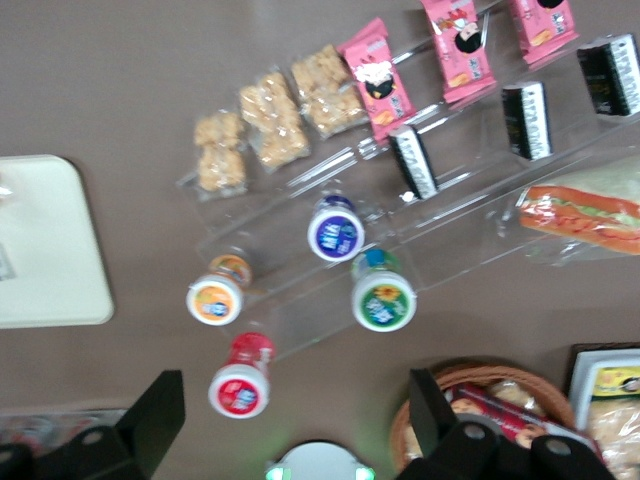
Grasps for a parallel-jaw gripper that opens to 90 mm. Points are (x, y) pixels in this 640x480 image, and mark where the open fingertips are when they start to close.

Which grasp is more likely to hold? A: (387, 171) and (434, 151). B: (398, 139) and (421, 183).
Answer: A

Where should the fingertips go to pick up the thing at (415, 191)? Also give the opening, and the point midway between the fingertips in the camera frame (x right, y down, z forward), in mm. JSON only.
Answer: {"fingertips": [[388, 171], [432, 150]], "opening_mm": 52, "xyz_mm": [93, -86, 419]}

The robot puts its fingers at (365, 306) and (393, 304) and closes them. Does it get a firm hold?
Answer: No

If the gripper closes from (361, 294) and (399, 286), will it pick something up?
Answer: No

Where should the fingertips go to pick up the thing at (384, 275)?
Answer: [[341, 299], [419, 281]]

